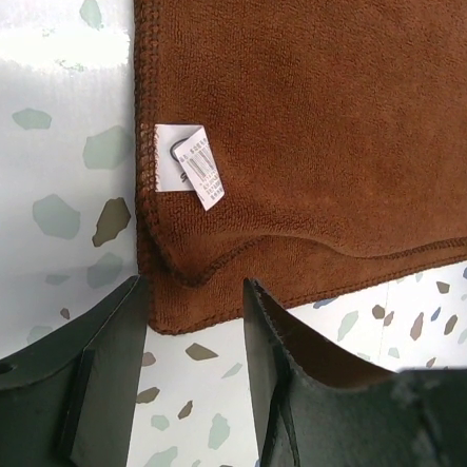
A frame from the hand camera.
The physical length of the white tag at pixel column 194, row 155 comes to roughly 26 mm.
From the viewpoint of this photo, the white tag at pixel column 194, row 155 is 150 mm away.
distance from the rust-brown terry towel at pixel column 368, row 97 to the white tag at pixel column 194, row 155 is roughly 99 mm
